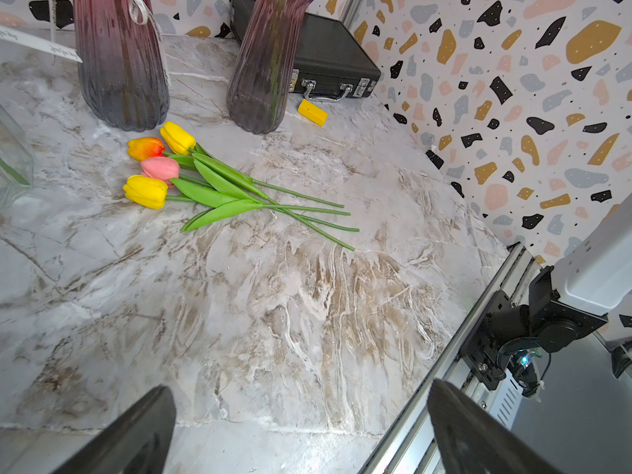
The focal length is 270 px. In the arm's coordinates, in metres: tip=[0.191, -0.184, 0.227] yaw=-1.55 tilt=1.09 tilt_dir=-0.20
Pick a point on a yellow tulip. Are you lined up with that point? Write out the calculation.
Yellow tulip: at (144, 190)
Going straight down, the gripper lands at: (216, 418)
Offset right in the picture: about -0.121 m
Offset up in the picture: about 0.211 m
Picture right, in the arm's axes = (cos(yaw), sin(yaw)) = (cos(-1.55), sin(-1.55)) = (0.021, -1.000)
Picture up, in the arm's axes = (-sin(yaw), cos(yaw)) = (1.000, 0.021)
Move = offset right * picture right + offset up * picture up = -0.121 * (0.021, -1.000) + 0.211 * (1.000, 0.021) = (0.208, 0.125) m
Target = tip + move = (0.191, -0.184) + (0.208, 0.125) = (0.399, -0.059) m
Length of the move = sqrt(0.208^2 + 0.125^2) = 0.243 m
Lined up (within 0.02 m)? 0.243 >= 0.02, so no
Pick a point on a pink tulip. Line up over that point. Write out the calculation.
Pink tulip: at (160, 168)
Going straight down, the gripper lands at: (216, 418)
Offset right in the picture: about -0.112 m
Offset up in the picture: about 0.239 m
Picture right, in the arm's axes = (cos(yaw), sin(yaw)) = (cos(-1.55), sin(-1.55)) = (0.021, -1.000)
Picture up, in the arm's axes = (-sin(yaw), cos(yaw)) = (1.000, 0.021)
Move = offset right * picture right + offset up * picture up = -0.112 * (0.021, -1.000) + 0.239 * (1.000, 0.021) = (0.237, 0.117) m
Target = tip + move = (0.191, -0.184) + (0.237, 0.117) = (0.428, -0.067) m
Length of the move = sqrt(0.237^2 + 0.117^2) = 0.264 m
Already lined up (within 0.02 m)? 0.264 >= 0.02, so no
